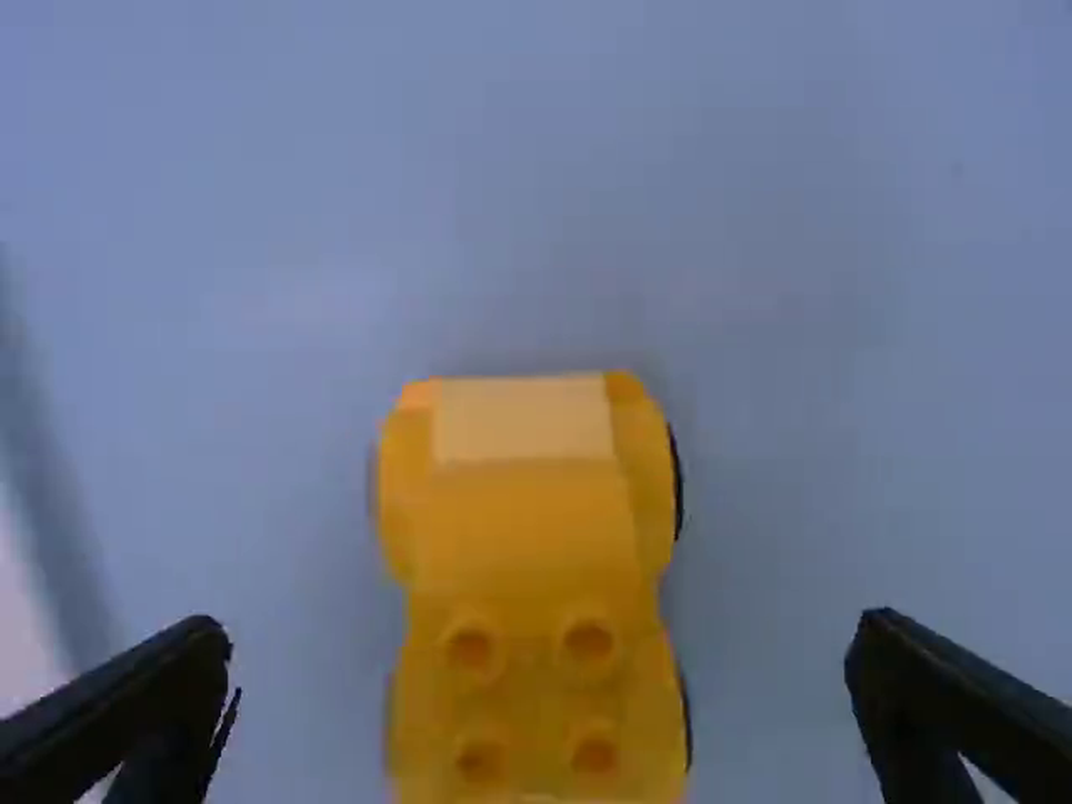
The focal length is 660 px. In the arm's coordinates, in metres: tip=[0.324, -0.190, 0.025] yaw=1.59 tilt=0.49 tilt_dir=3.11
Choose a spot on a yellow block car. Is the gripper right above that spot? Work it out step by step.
Yellow block car: at (538, 694)
Spot straight below the gripper: (541, 632)
Gap right in the image ~ 0.000 m
Gap up in the image ~ -0.010 m
Image right, in the arm's axes = (cos(yaw), sin(yaw)) = (cos(1.59), sin(1.59)) = (-0.019, 1.000)
Image up, in the arm's axes = (-sin(yaw), cos(yaw)) = (-1.000, -0.019)
Move = gap right * image right + gap up * image up = 0.000 * (-0.019, 1.000) + (-0.010) * (-1.000, -0.019) = (0.010, 0.000) m
Goal = tip + move = (0.324, -0.190) + (0.010, 0.000) = (0.334, -0.190) m
Length of the move = sqrt(0.010**2 + 0.000**2) = 0.010 m
Lined up (within 0.02 m)? 0.010 < 0.02, so yes
